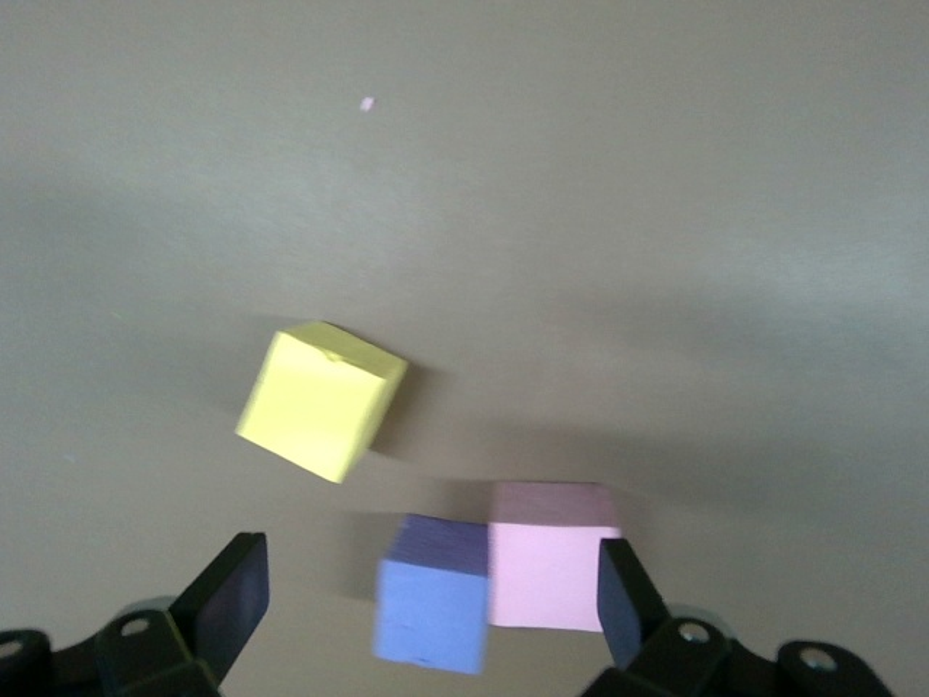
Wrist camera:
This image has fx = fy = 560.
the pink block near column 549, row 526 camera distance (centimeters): 29
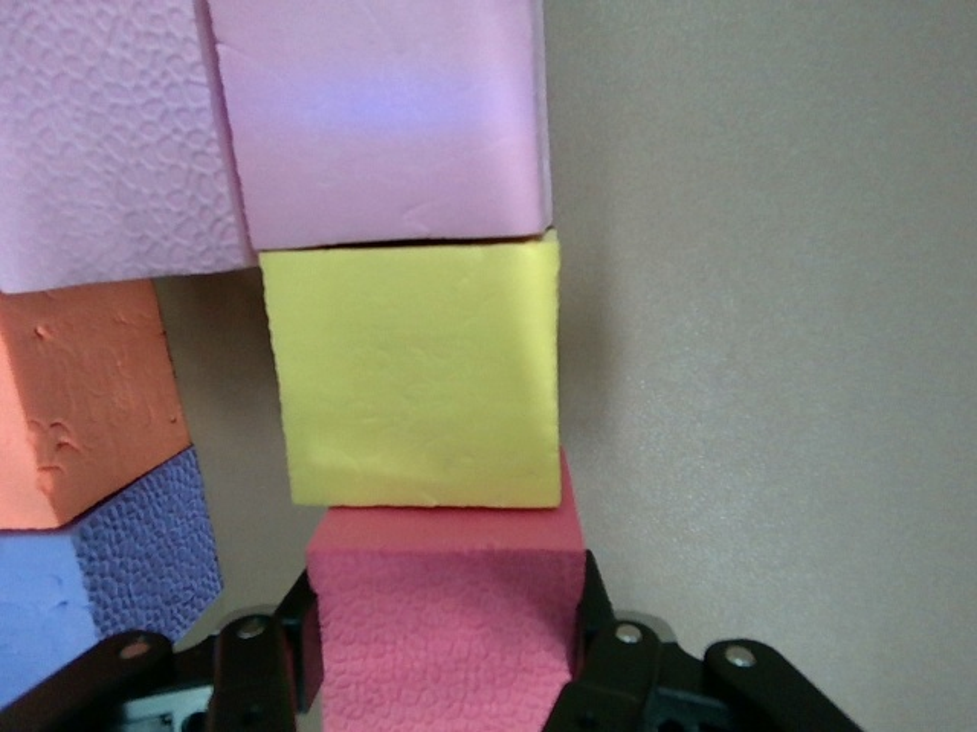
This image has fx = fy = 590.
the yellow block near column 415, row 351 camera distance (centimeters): 13
